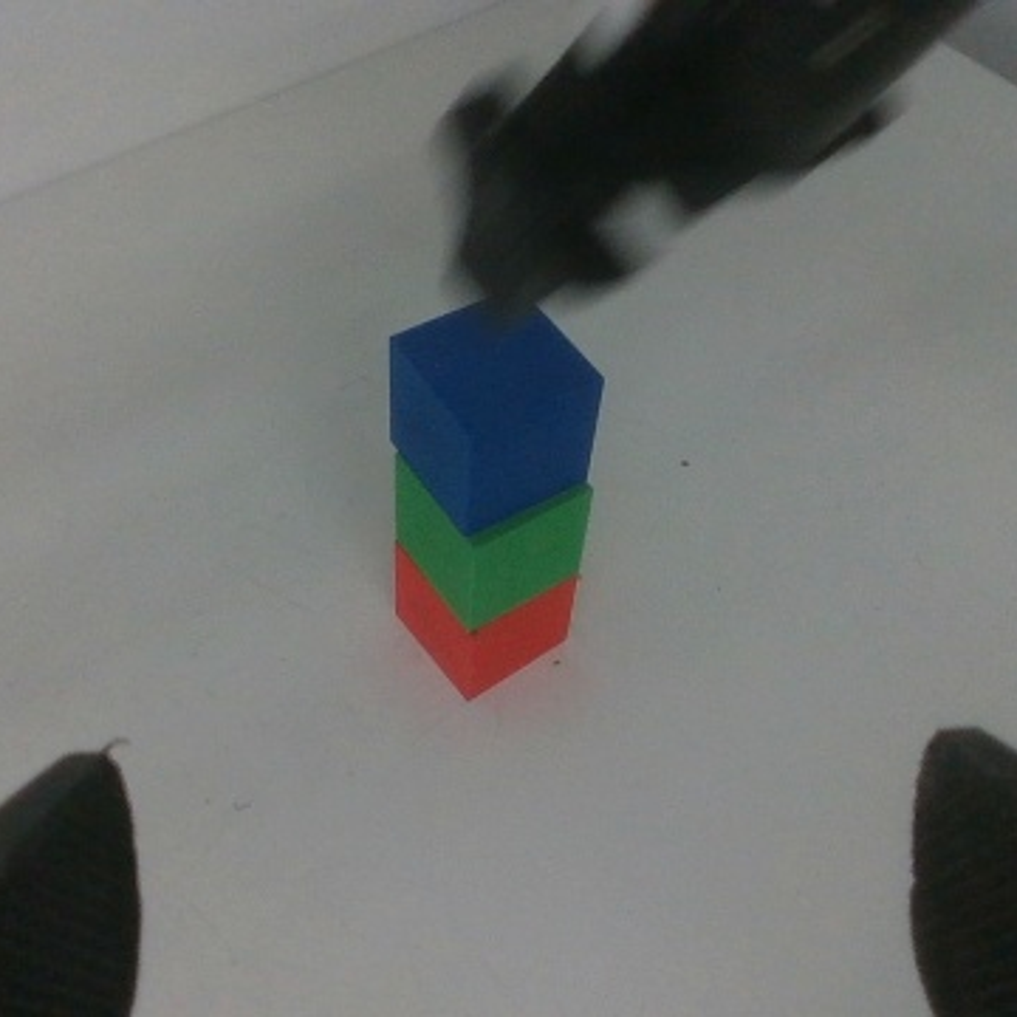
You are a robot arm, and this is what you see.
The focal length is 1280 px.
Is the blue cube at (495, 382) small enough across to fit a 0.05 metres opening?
Nope.
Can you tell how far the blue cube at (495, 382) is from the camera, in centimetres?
40.4
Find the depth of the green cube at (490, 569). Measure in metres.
0.438
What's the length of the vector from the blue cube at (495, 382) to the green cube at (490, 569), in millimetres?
70
